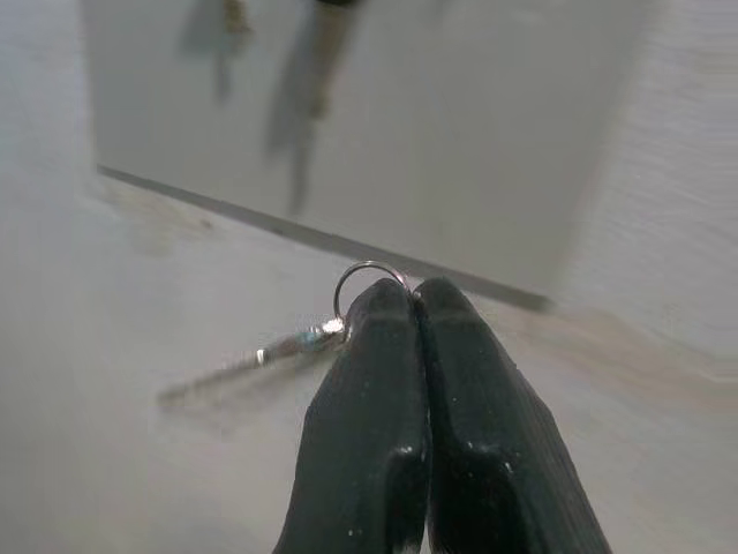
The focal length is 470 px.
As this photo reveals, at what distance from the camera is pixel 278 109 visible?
9.09 inches

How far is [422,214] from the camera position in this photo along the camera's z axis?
219 mm

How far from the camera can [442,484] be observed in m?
0.06

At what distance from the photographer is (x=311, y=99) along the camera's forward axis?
0.22 metres

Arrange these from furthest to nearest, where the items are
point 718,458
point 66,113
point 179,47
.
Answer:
point 66,113
point 179,47
point 718,458

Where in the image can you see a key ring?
[367, 277]

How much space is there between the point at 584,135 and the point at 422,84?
0.226 feet

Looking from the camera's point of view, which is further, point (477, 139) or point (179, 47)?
point (179, 47)

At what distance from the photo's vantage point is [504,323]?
22.3 centimetres

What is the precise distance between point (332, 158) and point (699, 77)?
0.491 ft

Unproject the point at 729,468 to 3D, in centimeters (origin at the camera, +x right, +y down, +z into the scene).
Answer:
(15.9, 8.7, 20.4)

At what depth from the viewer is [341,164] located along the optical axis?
0.23 meters

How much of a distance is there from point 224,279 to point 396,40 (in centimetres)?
17.3

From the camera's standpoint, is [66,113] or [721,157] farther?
[66,113]

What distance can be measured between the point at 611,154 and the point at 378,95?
100mm

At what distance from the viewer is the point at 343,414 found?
0.06 metres

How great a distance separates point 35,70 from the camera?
0.30 meters

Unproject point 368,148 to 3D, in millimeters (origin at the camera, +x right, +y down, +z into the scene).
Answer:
(-1, -58, 218)
